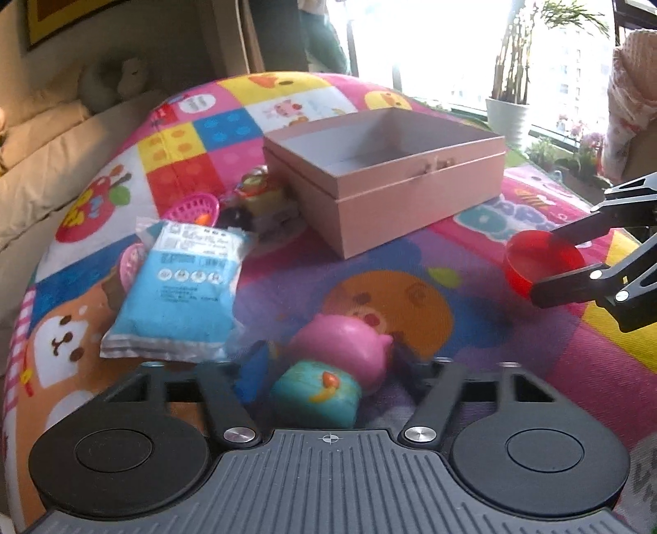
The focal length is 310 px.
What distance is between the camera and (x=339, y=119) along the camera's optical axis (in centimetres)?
35.6

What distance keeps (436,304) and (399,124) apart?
0.964ft

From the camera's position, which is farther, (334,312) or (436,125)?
(436,125)

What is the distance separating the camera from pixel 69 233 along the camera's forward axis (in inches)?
11.80

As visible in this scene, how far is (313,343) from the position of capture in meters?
0.129

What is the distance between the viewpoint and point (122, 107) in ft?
2.842

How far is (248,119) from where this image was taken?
1.520 feet

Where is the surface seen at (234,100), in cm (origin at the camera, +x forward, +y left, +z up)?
(48.7, 18.1, 31.3)

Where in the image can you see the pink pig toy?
[329,362]

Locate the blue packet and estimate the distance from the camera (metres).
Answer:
(180,288), 0.162 metres

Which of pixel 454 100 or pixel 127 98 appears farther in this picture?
pixel 454 100

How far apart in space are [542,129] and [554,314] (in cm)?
191.7

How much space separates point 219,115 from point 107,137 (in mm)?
824

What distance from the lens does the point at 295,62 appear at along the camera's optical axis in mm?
1025

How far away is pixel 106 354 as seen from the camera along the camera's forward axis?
131 mm

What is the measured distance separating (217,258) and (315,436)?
0.151 meters

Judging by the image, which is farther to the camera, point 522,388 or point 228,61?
point 228,61

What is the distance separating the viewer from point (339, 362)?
0.122m

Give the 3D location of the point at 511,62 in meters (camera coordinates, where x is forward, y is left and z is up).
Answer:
(1.231, -1.025, 1.187)
